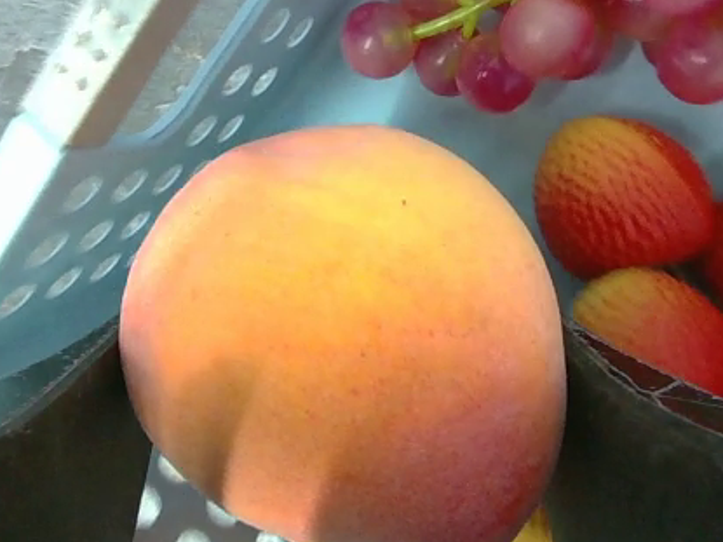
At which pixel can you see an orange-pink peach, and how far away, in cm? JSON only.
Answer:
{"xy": [344, 335], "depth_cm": 9.2}

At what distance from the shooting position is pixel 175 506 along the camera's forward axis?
15.7cm

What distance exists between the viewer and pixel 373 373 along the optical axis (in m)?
0.092

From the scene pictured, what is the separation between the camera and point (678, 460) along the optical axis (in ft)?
0.254

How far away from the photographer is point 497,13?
14.6 cm

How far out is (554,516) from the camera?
0.123 meters

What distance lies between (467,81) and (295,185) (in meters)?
0.069

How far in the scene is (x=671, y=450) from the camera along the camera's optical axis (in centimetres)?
7.9

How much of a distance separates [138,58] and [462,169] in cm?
5.5

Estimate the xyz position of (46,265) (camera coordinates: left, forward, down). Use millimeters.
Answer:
(63, 134, -1)

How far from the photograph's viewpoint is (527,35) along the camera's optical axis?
0.129 meters

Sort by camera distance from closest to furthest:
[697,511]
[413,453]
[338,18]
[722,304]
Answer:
[697,511] < [413,453] < [722,304] < [338,18]

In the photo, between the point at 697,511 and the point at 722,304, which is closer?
the point at 697,511

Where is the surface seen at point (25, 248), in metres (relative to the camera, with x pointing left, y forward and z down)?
(0.062, 0.123, -0.004)

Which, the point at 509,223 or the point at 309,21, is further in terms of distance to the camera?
the point at 309,21

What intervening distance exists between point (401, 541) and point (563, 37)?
95 millimetres

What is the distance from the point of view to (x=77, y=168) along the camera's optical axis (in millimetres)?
118

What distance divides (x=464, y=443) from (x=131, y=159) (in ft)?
0.269
